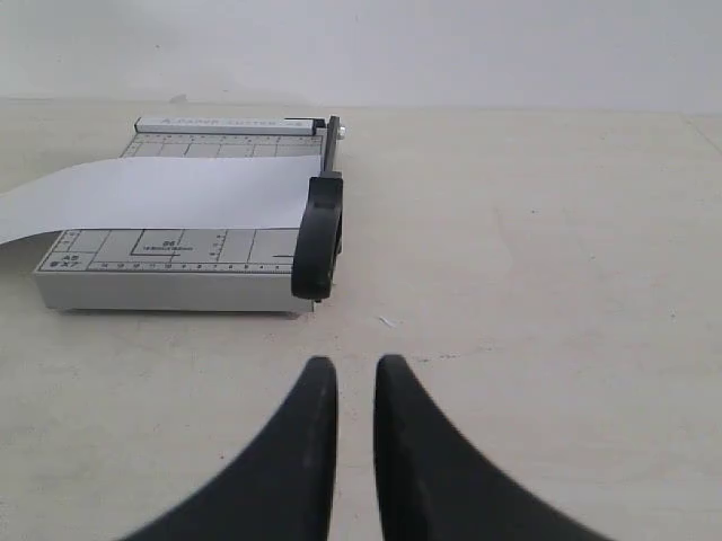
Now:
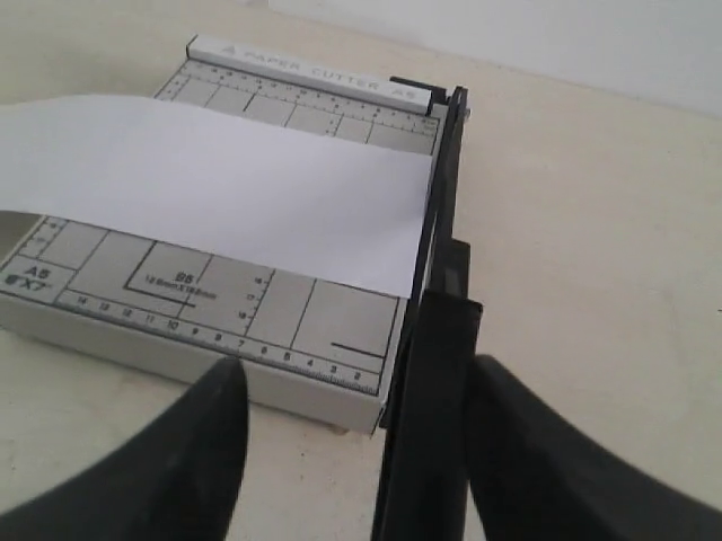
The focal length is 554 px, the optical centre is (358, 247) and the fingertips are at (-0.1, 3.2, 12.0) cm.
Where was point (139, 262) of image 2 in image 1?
[136, 241]
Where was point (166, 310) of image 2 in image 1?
[162, 260]
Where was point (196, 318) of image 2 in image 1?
[182, 260]
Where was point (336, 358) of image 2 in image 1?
[278, 262]
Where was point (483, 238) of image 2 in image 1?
[368, 203]
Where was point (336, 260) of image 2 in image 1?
[267, 218]
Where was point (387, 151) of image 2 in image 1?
[289, 158]
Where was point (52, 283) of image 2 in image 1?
[82, 261]
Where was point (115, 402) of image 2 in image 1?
[138, 333]
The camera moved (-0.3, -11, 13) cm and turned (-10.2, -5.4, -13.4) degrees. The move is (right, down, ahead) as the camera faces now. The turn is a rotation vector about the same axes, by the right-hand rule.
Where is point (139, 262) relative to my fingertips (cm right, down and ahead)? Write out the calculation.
Same point in image 1: (136, 241)
Lens distortion: small
With the camera's turn undone = (136, 241) rotated by (10.2, 5.4, 13.4) degrees = (208, 98)
Shift in y = 98 - 262 = -164 px
Pixels from centre = 98 - 247 = -149 px
Depth = (focal length × move down - pixels from centre × move ahead) / shift = (554 × (-11) - (-149) × 13) / (-164) = (-6094 - (-1937)) / (-164) = -4157 / (-164) = 25.3 cm
Right of the camera = (x - centre x) × depth / focal length = (139 - 358) × 25.3 / 554 = -10.0 cm
Down from the camera = (y - centre y) × depth / focal length = (262 - 247) × 25.3 / 554 = 0.7 cm
Offset = (right, down, depth) - fingertips = (-10.0, 0.7, 25.3) - (-0.1, 3.2, 12.0) = (-9.9, -2.5, 13.3) cm
Would the fingertips close on that exact spot? no
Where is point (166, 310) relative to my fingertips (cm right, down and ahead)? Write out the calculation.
Same point in image 1: (162, 260)
Lens distortion: small
With the camera's turn undone = (162, 260) rotated by (10.2, 5.4, 13.4) degrees = (229, 123)
Shift in y = 123 - 310 = -187 px
Pixels from centre = 123 - 247 = -124 px
Depth = (focal length × move down - pixels from centre × move ahead) / shift = (554 × (-11) - (-124) × 13) / (-187) = (-6094 - (-1612)) / (-187) = -4482 / (-187) = 24.0 cm
Right of the camera = (x - centre x) × depth / focal length = (166 - 358) × 24.0 / 554 = -8.3 cm
Down from the camera = (y - centre y) × depth / focal length = (310 - 247) × 24.0 / 554 = 2.7 cm
Offset = (right, down, depth) - fingertips = (-8.3, 2.7, 24.0) - (-0.1, 3.2, 12.0) = (-8.2, -0.5, 12.0) cm
Would the fingertips close on that exact spot? no
